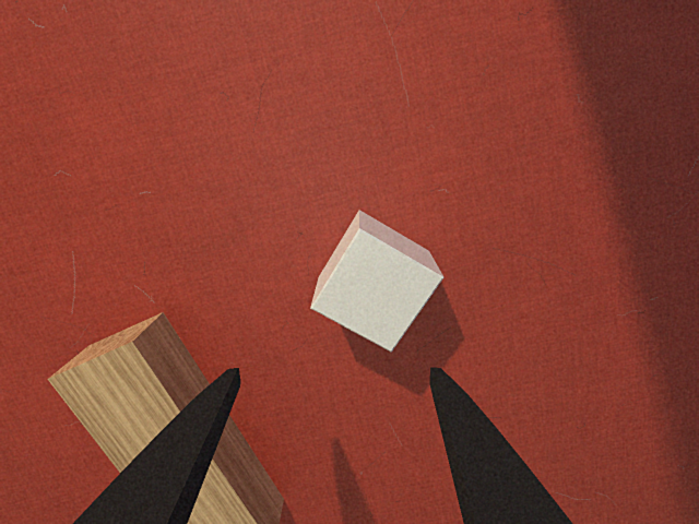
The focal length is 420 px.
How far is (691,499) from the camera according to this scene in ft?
0.79

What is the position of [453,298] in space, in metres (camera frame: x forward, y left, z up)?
(0.205, -0.051, -0.018)

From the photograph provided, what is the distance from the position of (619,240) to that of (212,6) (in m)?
0.20

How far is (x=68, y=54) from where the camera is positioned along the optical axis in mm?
176

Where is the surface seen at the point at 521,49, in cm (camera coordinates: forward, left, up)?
(17.2, -7.0, 8.6)

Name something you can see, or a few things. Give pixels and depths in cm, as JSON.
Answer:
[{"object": "cube", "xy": [376, 282], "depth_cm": 16.3}, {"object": "block", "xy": [144, 399], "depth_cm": 19.1}]

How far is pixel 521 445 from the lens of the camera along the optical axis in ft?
0.76

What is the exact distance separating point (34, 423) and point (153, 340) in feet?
0.34

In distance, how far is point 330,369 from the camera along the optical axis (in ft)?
0.72

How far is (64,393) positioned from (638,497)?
0.30 meters

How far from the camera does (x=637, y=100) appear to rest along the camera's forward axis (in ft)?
0.58

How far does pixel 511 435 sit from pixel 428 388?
0.06 m

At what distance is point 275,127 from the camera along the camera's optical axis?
0.18 meters

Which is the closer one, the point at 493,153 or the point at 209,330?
the point at 493,153

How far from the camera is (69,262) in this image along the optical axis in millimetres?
204

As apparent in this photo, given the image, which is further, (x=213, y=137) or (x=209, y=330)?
(x=209, y=330)

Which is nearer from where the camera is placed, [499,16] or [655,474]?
[499,16]

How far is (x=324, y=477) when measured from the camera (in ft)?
0.79
